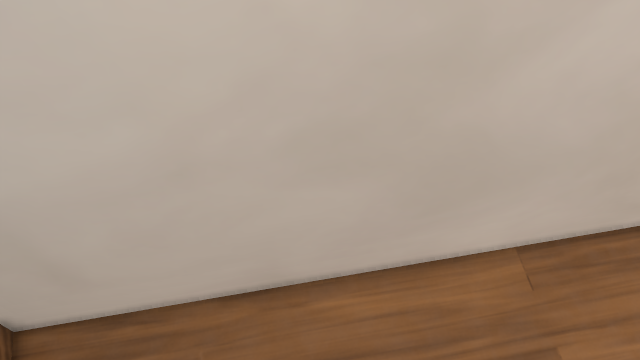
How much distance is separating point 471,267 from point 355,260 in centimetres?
29.5

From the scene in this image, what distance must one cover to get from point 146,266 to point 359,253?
42.8cm

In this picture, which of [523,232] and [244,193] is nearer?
[244,193]

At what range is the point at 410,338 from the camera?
115.4cm

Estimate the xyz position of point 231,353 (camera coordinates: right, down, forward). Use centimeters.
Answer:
(-18.7, 36.7, 112.3)

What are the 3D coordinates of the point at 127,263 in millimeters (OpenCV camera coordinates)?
(-344, 149, 950)

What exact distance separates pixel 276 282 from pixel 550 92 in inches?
27.41

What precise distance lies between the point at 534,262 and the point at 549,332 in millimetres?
165

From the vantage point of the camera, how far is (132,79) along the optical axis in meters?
0.568

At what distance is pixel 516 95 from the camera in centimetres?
73.1

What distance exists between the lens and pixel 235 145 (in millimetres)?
706

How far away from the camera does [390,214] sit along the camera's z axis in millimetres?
984

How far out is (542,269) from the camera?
49.17 inches

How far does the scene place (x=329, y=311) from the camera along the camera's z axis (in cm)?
117.8

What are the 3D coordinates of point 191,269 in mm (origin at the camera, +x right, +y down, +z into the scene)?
(-248, 173, 1026)

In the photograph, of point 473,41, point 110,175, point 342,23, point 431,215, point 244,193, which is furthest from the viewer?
point 431,215

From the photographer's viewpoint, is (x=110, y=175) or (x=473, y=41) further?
(x=110, y=175)

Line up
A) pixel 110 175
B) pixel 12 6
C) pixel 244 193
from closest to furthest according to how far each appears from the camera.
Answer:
pixel 12 6
pixel 110 175
pixel 244 193

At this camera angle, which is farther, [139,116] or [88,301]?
[88,301]

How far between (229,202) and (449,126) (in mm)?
354

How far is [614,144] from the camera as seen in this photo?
91.4 cm

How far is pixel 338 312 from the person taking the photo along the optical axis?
117.7cm

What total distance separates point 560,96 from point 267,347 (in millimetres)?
759
